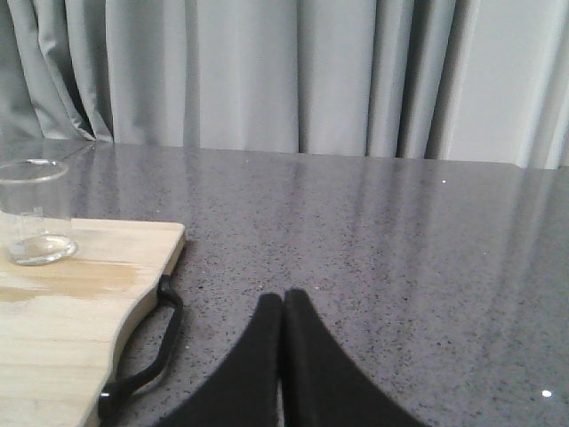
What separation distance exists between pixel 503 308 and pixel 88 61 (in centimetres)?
62.3

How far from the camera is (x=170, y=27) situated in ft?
2.177

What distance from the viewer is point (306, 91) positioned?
2.274ft

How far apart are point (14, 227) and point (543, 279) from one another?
0.399m

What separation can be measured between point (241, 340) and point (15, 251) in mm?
289

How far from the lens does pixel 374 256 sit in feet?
1.238

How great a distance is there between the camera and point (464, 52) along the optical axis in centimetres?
66.4

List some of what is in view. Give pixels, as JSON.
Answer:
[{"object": "beaker", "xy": [34, 213]}]

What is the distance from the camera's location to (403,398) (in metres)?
0.229

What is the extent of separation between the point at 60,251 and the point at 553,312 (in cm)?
35.6

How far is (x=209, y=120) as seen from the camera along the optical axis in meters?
0.715

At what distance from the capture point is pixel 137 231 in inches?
14.12

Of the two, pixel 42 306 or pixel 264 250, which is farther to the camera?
pixel 264 250

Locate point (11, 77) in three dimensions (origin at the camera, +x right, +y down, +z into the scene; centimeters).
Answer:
(-41.7, -19.1, 66.2)

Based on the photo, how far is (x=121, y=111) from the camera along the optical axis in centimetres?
67.6

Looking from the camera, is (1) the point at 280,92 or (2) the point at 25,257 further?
(1) the point at 280,92

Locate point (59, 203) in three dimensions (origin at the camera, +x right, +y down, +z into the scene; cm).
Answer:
(-16.0, -0.1, 30.6)

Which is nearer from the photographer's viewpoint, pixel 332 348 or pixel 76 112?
pixel 332 348
